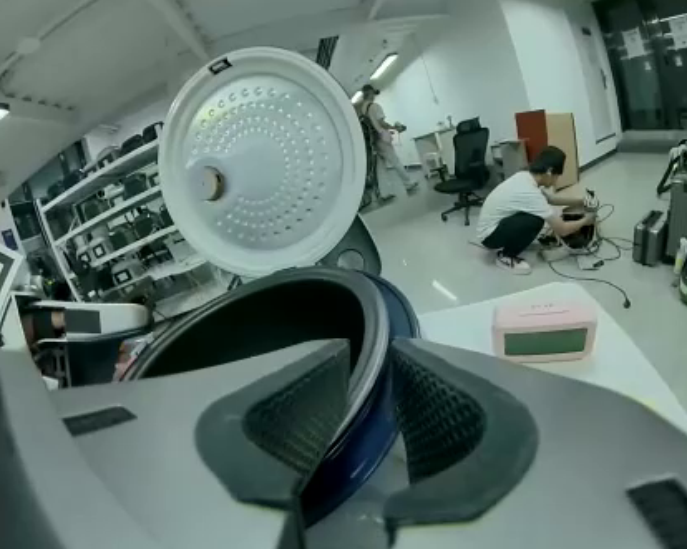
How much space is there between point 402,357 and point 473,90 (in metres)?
3.82

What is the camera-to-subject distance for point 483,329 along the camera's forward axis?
1.263 ft

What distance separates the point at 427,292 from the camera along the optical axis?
1787mm

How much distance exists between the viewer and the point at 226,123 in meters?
0.25

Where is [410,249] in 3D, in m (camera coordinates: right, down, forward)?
(0.661, -0.234, 2.411)

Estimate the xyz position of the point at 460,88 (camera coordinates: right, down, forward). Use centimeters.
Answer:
(165.8, -260.1, 267.6)

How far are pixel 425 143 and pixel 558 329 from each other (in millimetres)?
4255

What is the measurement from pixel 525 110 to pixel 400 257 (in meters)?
2.25

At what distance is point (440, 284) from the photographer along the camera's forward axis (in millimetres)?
1794

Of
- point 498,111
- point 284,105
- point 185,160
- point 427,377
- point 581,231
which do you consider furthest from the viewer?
point 498,111

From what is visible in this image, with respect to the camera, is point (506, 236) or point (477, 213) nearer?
point (506, 236)

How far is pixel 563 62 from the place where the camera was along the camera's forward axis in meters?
1.64

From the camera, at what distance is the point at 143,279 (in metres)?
2.53

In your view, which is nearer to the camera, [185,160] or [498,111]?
[185,160]

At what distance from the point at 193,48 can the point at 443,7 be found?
3.26m

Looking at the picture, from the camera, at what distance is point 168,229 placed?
2.33 metres

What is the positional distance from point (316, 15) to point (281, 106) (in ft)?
10.85

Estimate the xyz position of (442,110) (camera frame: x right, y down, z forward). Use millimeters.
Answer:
(1585, -2615, 3259)

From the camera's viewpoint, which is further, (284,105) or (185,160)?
(185,160)

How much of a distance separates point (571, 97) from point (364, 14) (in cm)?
289.1

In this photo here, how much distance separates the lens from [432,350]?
0.10 meters

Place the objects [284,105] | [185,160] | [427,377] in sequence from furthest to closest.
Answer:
[185,160] > [284,105] > [427,377]

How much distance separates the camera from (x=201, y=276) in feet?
9.46
